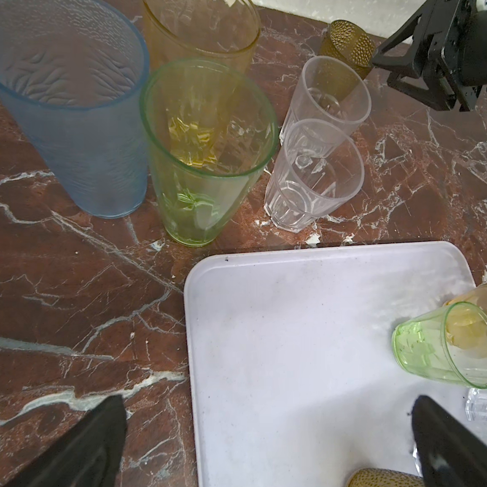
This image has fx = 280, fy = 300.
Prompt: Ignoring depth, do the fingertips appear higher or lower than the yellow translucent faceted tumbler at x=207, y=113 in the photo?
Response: lower

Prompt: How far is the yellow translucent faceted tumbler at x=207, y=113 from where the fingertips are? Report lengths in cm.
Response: 19.5 centimetres

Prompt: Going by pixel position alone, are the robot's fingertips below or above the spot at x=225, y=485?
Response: above

